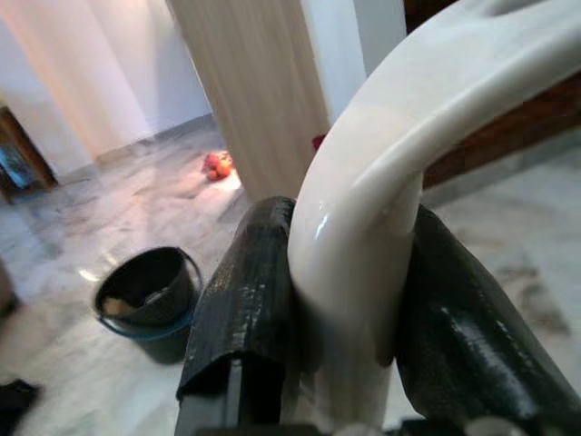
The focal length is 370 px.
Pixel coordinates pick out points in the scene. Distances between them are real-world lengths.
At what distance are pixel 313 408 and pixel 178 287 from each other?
3.143 feet

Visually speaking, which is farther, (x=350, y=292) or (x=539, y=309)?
(x=539, y=309)

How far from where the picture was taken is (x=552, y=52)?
68 mm

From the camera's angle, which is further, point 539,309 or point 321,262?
point 539,309

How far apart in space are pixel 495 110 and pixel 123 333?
1034mm

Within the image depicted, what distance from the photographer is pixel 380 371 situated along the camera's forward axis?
0.236 ft

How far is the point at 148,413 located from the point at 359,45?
3.689 ft

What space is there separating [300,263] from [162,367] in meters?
1.160

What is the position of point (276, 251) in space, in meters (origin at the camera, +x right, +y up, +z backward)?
(-0.003, -0.007, -0.067)

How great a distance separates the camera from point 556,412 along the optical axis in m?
0.068

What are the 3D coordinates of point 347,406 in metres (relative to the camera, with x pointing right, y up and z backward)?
(0.012, -0.039, -0.074)

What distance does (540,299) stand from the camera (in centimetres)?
91.9

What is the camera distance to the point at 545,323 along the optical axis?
0.877 metres

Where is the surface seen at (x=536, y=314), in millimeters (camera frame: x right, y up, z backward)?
(597, -249, -895)

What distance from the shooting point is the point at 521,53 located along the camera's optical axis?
7.0 centimetres

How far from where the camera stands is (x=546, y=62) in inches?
2.72

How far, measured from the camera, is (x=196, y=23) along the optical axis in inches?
47.84

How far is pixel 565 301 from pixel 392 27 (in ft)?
2.683

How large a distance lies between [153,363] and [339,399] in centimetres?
116.7

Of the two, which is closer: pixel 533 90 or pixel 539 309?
pixel 533 90

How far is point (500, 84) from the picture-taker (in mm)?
73
